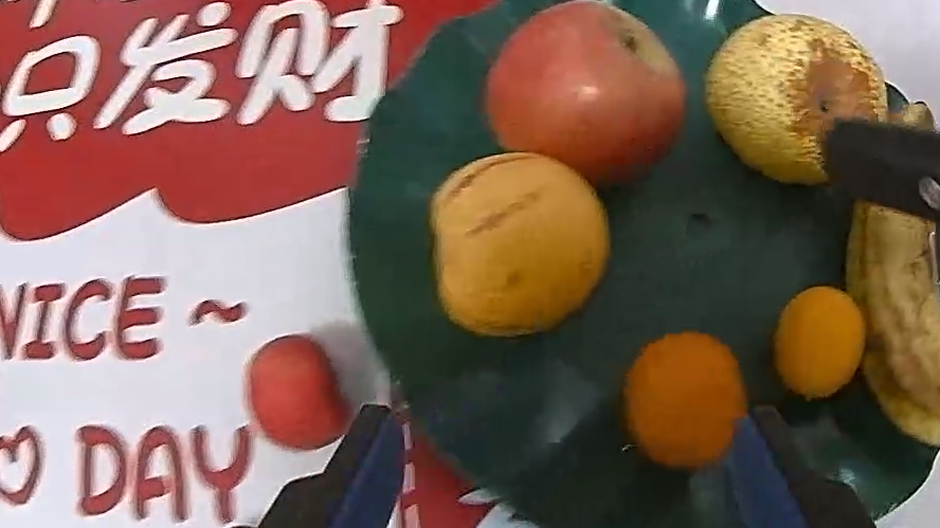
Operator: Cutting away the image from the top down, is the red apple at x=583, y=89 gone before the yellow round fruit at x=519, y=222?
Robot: yes
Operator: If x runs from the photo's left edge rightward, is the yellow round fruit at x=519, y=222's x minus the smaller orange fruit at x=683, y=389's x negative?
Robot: yes
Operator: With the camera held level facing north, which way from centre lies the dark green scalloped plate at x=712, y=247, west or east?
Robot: east
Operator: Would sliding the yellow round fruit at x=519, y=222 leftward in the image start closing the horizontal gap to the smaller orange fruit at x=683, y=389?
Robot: no
